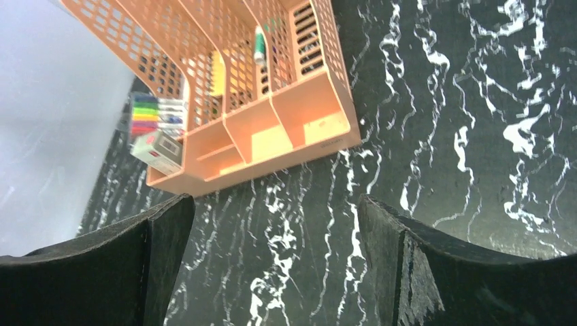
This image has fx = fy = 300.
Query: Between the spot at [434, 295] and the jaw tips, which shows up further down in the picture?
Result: the spot at [434, 295]
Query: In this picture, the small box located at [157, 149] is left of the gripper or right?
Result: left
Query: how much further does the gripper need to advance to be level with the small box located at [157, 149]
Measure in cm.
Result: 20.7
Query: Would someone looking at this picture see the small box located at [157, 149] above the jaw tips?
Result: yes
